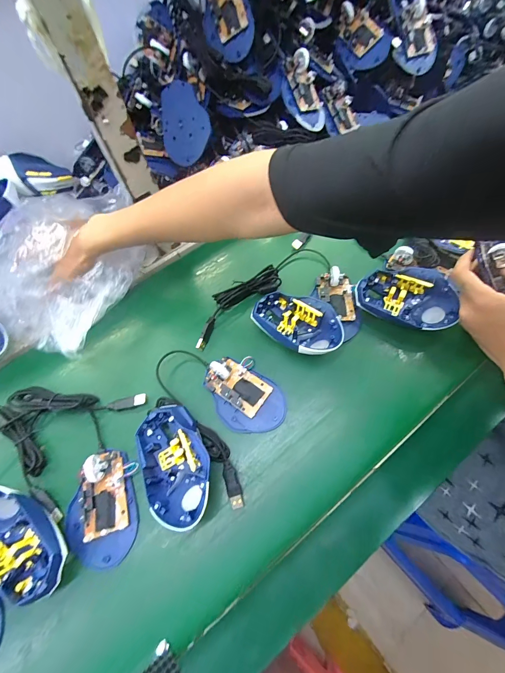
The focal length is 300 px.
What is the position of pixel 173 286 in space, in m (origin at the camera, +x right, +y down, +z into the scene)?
(-0.129, -0.082, 0.486)

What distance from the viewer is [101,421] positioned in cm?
36.2

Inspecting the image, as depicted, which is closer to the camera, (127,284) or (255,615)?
(255,615)

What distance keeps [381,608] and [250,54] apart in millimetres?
1263

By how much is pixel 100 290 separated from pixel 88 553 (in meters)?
0.300

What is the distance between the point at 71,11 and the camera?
242 millimetres

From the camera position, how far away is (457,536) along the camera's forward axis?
387mm

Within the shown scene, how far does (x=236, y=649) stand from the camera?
0.846 feet

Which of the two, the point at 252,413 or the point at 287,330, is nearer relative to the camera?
the point at 252,413

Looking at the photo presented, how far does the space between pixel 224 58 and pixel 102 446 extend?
1.886 ft

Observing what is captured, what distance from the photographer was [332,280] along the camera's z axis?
0.411m

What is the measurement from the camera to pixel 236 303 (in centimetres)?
43.3

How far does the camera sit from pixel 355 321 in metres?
0.398

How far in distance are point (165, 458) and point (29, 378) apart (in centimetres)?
23.0

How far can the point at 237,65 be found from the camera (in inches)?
17.78

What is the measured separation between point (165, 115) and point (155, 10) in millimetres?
154

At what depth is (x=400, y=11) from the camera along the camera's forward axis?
1.691ft

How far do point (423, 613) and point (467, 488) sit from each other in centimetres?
72.3

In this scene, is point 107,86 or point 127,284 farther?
point 127,284

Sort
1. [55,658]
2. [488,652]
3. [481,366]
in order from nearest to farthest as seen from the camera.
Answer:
[55,658] < [481,366] < [488,652]

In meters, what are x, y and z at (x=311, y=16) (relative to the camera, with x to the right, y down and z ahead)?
(0.088, -0.480, 0.443)

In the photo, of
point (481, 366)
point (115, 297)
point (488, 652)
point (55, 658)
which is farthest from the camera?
point (488, 652)

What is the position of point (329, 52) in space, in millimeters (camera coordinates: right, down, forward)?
(128, -470, 489)
